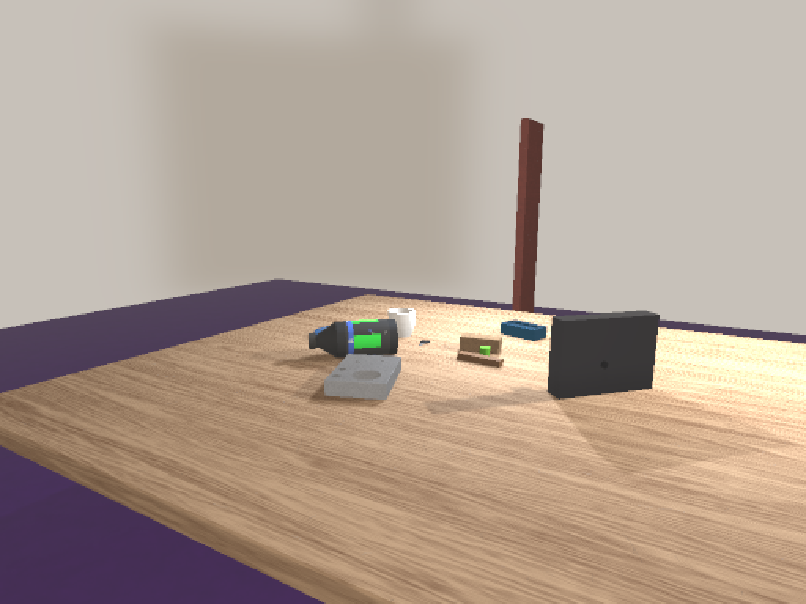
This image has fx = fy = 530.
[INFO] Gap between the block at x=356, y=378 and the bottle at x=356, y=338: 3.4 cm
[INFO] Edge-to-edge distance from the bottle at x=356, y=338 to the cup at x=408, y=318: 8.4 cm
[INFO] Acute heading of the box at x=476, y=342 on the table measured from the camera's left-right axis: 21 deg
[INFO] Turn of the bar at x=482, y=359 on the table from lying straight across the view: 35 deg
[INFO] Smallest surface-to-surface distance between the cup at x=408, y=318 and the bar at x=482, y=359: 17.5 cm
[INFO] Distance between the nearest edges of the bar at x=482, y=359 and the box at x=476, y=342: 4.6 cm
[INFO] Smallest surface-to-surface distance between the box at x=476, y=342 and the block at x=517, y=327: 10.6 cm
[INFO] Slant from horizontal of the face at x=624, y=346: 90 deg
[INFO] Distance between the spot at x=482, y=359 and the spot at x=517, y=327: 22.2 cm
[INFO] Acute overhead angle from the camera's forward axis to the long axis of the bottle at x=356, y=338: 77 deg
